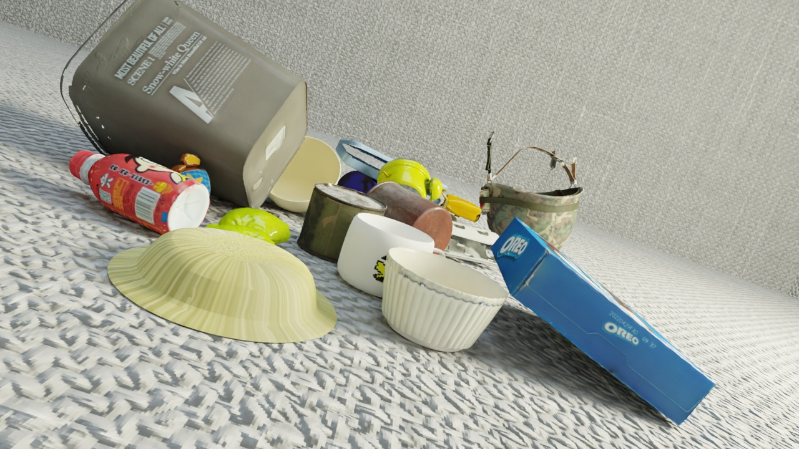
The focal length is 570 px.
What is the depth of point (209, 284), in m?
0.45
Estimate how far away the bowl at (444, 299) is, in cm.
52.5
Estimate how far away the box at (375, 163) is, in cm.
94.3
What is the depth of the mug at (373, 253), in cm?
61.7
